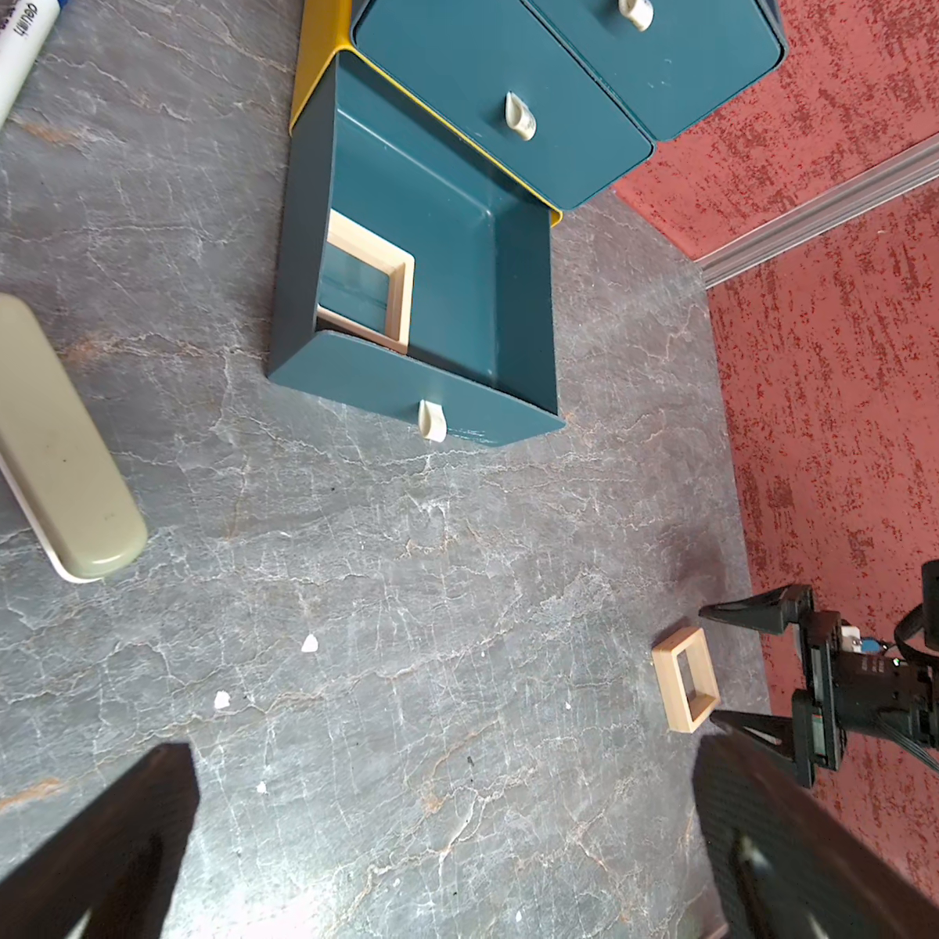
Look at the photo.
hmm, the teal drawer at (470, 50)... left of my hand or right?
Right
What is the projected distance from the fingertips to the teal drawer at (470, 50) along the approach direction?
About 281 mm
